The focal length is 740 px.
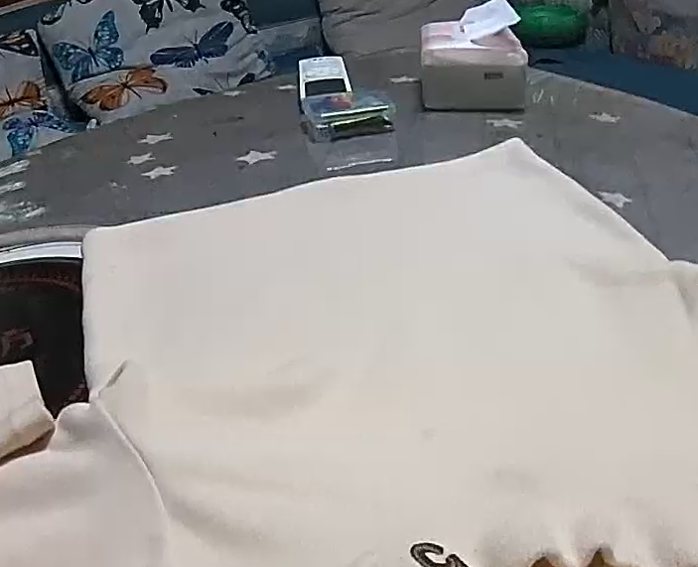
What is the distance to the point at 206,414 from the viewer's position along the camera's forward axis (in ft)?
0.850

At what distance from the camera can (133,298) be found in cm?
35.5

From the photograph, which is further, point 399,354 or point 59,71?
point 59,71

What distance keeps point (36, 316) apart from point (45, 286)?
0.114 ft

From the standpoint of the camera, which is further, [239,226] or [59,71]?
[59,71]

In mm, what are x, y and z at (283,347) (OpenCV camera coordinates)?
(-27, 26, 304)

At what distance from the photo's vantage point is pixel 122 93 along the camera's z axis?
190.4 centimetres

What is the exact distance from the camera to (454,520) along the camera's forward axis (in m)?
0.203

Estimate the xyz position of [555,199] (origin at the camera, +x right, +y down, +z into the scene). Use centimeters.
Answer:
(11.5, -5.0, 40.5)

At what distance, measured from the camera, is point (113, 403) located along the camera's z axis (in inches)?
9.80

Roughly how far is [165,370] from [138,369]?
2.4 cm

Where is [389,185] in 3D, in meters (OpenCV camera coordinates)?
(0.024, -0.059, 0.439)

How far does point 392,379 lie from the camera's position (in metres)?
0.279

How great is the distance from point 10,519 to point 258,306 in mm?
152

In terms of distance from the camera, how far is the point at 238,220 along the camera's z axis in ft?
1.368

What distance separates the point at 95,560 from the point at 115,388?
70 mm

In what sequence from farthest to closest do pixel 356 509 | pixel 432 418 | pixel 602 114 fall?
1. pixel 602 114
2. pixel 432 418
3. pixel 356 509

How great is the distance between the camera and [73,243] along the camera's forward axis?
0.447 metres

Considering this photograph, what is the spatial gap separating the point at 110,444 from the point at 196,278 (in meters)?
0.144

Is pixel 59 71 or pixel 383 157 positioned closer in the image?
pixel 383 157

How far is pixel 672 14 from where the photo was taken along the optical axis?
1.931 metres

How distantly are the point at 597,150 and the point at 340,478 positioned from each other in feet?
1.211

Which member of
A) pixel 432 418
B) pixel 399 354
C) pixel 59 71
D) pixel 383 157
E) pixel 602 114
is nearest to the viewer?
pixel 432 418
